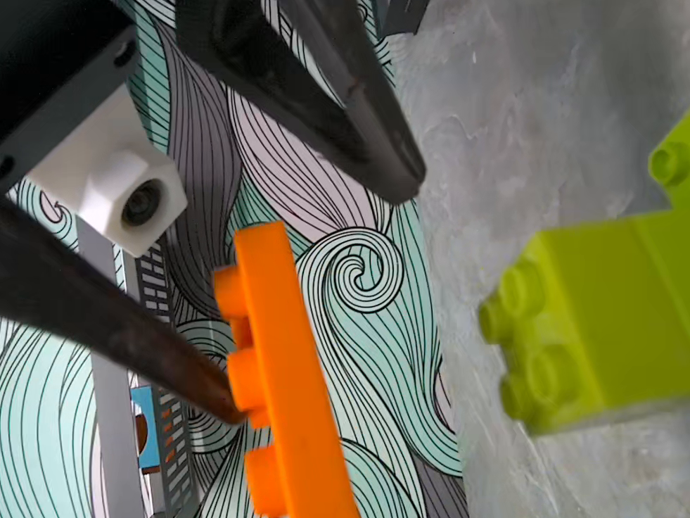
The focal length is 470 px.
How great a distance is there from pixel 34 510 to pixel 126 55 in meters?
0.665

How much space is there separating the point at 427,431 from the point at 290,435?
614 mm

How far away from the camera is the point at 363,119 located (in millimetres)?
101

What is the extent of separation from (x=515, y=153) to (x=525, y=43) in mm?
66

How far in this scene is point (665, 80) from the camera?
0.664 ft

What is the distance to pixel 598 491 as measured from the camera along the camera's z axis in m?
0.291

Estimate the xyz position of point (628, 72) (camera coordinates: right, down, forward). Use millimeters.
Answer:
(126, -78, 222)

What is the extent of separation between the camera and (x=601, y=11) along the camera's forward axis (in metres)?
0.235

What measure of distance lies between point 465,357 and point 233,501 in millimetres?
346

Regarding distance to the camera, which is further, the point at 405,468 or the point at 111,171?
the point at 405,468

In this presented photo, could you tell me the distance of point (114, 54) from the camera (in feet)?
0.374

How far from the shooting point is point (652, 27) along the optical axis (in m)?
0.205

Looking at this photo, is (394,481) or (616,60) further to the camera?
(394,481)

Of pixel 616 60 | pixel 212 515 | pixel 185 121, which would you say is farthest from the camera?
pixel 185 121

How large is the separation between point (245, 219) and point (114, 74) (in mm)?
539

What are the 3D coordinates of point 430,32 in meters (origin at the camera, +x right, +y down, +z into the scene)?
(0.082, -0.205, 0.474)

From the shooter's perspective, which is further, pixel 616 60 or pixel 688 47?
pixel 616 60

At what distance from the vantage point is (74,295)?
0.249 ft

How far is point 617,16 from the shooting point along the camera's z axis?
225 millimetres

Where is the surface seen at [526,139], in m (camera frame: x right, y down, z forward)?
(0.118, -0.073, 0.320)

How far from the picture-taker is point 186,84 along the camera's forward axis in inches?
26.28

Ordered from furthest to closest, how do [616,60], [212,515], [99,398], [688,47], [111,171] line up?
[212,515], [99,398], [616,60], [688,47], [111,171]
